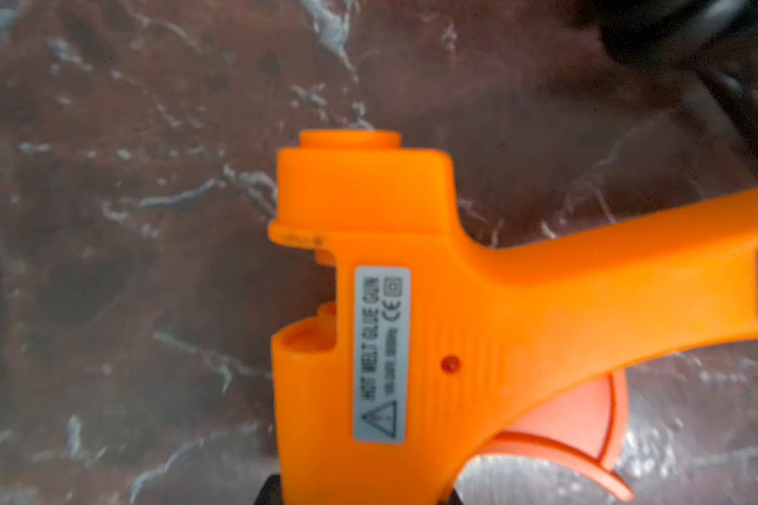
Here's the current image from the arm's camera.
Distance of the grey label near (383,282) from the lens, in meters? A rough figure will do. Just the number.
0.07

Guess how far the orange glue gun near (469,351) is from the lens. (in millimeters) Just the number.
66

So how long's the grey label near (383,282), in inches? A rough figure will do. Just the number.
1

